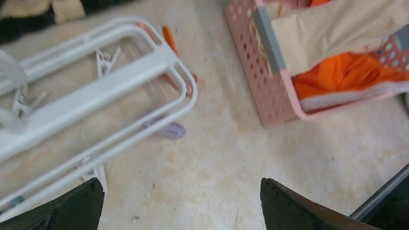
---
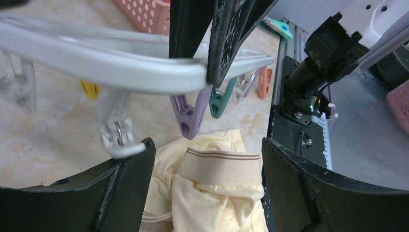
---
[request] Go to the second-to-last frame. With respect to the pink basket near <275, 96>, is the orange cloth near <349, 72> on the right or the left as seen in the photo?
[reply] Right
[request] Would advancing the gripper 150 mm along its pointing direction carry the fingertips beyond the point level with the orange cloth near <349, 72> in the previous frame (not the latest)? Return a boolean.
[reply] False
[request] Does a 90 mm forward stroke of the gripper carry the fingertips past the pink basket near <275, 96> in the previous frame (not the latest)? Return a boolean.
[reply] False
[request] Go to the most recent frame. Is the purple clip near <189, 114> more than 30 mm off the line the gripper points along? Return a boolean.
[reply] False
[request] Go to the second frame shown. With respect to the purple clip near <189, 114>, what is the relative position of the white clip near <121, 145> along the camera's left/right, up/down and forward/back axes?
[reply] Left 29 mm; down 16 mm; back 65 mm
